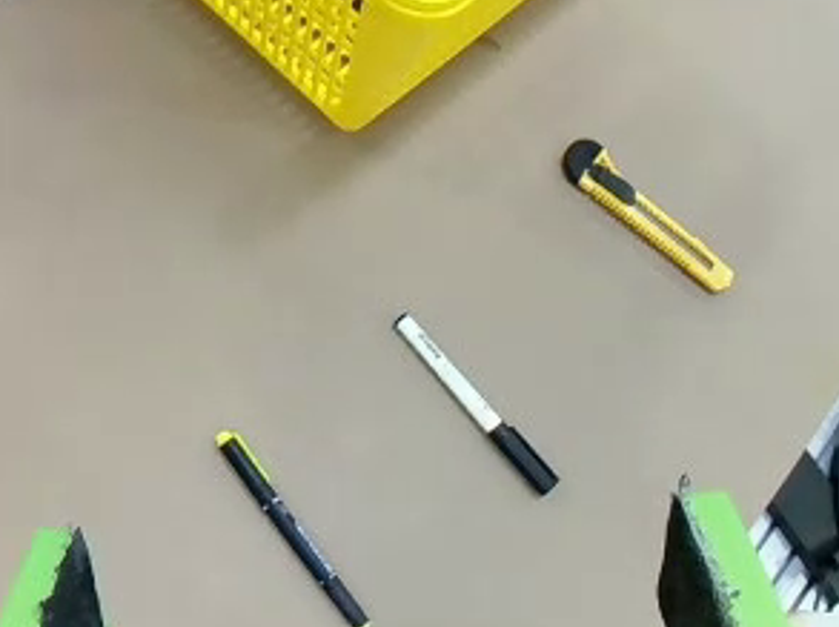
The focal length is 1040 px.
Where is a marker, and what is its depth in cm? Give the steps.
Pixel: (499, 433)
Endpoints: (398, 317), (550, 488)
Apparent size = sqrt((550 - 398)**2 + (488 - 317)**2) = 229 px
True size ~ 13.7 cm
Distance = focal length * true size / apparent size = 1040 * 13.7 / 229 = 62.2 cm
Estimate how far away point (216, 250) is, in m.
0.623
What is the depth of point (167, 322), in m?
0.597
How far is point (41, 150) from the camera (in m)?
0.632
